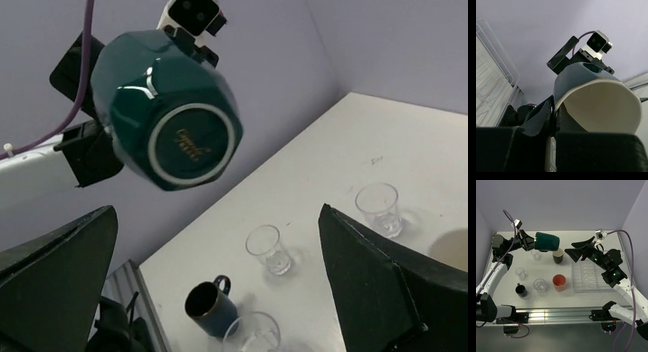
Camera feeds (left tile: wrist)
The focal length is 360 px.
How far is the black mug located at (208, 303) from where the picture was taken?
Close to 599 millimeters.
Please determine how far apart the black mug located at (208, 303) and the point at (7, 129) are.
Straight line: 501 millimeters.
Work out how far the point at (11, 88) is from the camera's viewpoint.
Around 653 millimeters.
